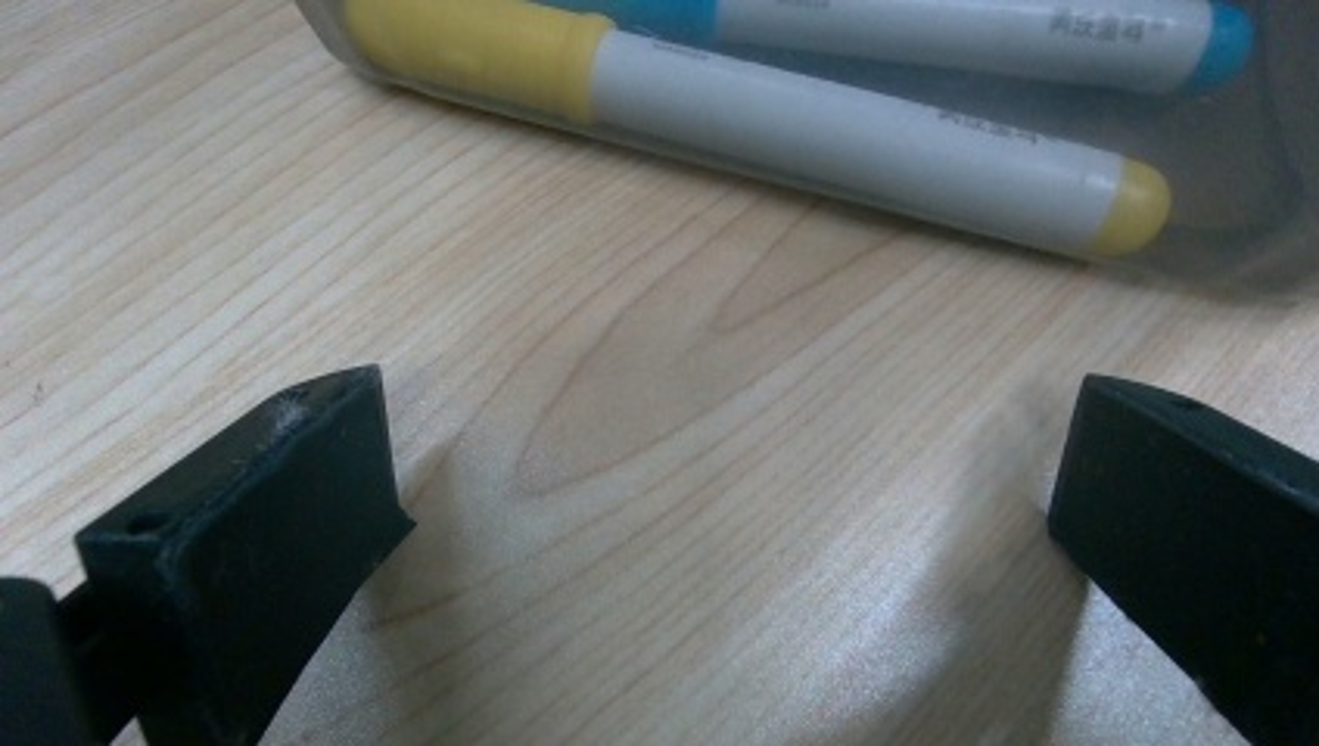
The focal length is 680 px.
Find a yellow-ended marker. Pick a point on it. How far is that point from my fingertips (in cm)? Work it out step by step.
Where the fingertips would meet: at (717, 418), depth ≈ 11.4 cm
Yellow-ended marker: at (997, 178), depth ≈ 10.6 cm
Ahead = object depth − fingertip depth = 10.6 − 11.4 = -0.8 cm
Right of the fingertips ≈ 4.3 cm
Down from the fingertips ≈ -3.8 cm
Distance = √(ahead² + right² + down²) = √((-0.8)² + 4.3² + (-3.8)²) = 5.8 cm
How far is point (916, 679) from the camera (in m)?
0.091
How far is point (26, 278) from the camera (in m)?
0.114
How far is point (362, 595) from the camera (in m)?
0.094
